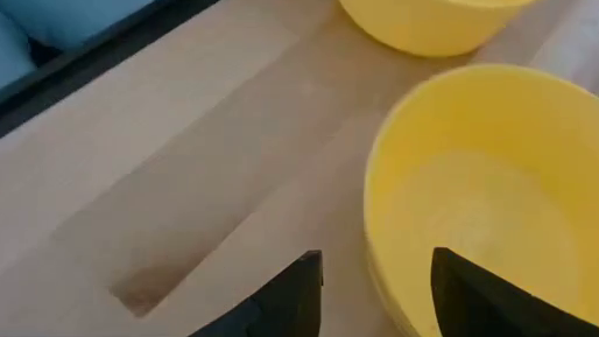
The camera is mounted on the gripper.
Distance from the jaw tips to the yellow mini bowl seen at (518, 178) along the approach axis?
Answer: 0.066 m
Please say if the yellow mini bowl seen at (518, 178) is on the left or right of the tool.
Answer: right
